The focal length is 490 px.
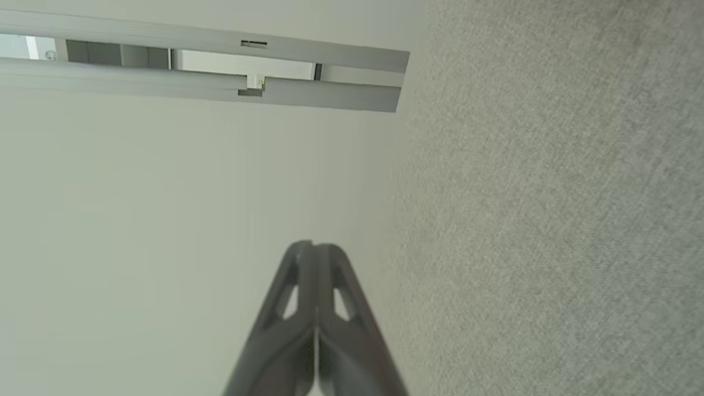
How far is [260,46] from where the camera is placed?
673 millimetres

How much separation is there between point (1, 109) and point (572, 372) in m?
0.763

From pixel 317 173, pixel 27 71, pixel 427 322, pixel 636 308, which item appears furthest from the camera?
pixel 317 173

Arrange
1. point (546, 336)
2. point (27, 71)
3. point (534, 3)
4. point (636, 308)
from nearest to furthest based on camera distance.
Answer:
point (636, 308)
point (546, 336)
point (534, 3)
point (27, 71)

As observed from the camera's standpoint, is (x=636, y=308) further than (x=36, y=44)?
No

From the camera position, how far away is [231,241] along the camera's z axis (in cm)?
84.3

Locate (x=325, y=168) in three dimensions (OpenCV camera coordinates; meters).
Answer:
(-0.044, -0.049, 0.797)

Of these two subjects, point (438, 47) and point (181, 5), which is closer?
point (438, 47)

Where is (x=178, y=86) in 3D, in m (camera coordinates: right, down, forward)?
(-0.248, -0.160, 0.682)

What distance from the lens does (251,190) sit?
0.795 meters

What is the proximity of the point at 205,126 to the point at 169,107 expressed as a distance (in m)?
0.058

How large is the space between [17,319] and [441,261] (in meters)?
0.887

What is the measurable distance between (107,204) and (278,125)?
309 mm

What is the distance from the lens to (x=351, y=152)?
79.1 cm

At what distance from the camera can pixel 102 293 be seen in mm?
849

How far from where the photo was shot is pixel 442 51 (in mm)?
327

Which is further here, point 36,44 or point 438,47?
point 36,44

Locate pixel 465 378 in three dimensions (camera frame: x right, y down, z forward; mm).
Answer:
(60, 96, 264)

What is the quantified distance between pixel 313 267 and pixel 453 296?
20.3 centimetres

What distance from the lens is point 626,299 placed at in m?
0.171

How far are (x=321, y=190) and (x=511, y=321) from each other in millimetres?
606

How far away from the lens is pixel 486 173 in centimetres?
26.0

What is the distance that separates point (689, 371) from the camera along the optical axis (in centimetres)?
14.9
